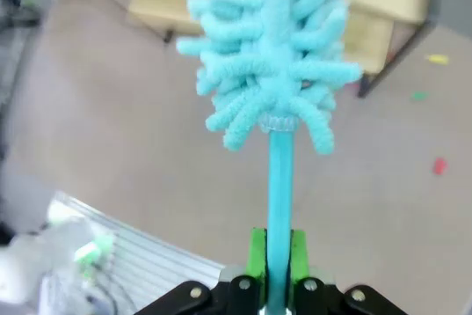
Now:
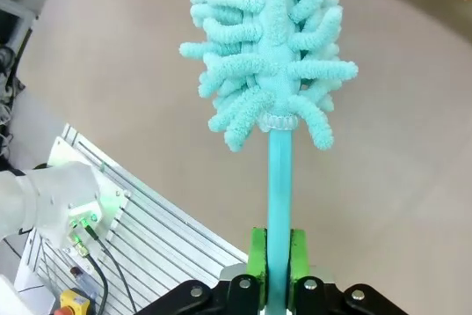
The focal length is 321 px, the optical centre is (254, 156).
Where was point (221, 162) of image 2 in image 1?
[176, 201]
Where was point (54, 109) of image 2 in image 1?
[50, 181]
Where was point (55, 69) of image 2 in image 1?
[45, 151]
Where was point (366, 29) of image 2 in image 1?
hidden
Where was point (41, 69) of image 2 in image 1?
[33, 152]
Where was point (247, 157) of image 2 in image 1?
[191, 195]
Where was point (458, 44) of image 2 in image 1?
hidden
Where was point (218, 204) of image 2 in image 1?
[179, 229]
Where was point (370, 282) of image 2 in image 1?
hidden
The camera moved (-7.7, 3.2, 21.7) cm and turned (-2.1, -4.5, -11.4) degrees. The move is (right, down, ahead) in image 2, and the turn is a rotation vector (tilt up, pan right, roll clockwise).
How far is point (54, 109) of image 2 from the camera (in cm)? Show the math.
Match in image 1: (50, 181)
Lens distortion: too large to triangulate
Depth ≈ 55.1 cm
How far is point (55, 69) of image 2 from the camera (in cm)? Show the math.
Match in image 1: (45, 151)
Lens distortion: too large to triangulate
Depth ≈ 55.0 cm
